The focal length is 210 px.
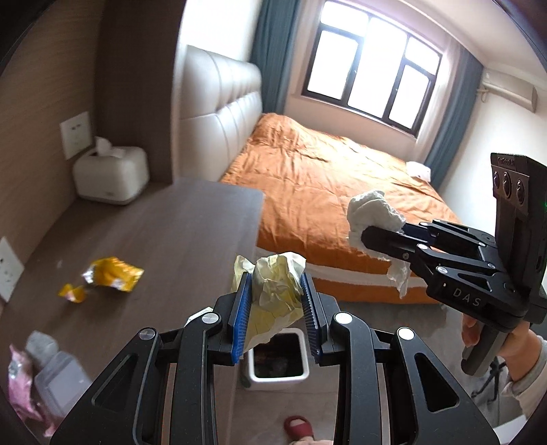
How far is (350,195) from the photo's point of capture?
1.12 metres

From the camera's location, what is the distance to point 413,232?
151 millimetres

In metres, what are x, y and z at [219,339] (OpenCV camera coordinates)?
(-0.021, 0.042, 0.071)

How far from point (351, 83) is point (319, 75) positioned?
15.58 inches

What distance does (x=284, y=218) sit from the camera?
838 mm

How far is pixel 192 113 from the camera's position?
55.3 centimetres

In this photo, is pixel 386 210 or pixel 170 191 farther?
pixel 170 191

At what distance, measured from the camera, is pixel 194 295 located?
254 mm

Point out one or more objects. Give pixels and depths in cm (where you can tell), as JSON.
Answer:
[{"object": "orange cover", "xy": [324, 185], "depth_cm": 113.7}, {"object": "white tissue box", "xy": [111, 175], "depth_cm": 29.3}, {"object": "crumpled pale yellow paper", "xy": [273, 291], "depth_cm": 10.7}, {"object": "torn yellow snack wrapper", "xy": [111, 276], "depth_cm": 21.0}, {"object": "pink packet", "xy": [20, 387]}, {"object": "white trash bin", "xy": [278, 363], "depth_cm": 82.5}]

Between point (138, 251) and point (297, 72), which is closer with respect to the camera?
point (138, 251)

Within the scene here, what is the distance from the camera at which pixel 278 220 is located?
0.82 m

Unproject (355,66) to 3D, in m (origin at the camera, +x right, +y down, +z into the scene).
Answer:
(0.951, -1.884, 1.749)

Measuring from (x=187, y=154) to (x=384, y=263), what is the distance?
883mm

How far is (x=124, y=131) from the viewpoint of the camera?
0.34 metres

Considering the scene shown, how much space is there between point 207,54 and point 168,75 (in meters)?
0.47

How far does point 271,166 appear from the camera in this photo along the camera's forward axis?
1.16 meters

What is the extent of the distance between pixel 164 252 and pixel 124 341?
0.499ft

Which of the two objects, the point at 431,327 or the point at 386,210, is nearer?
the point at 386,210
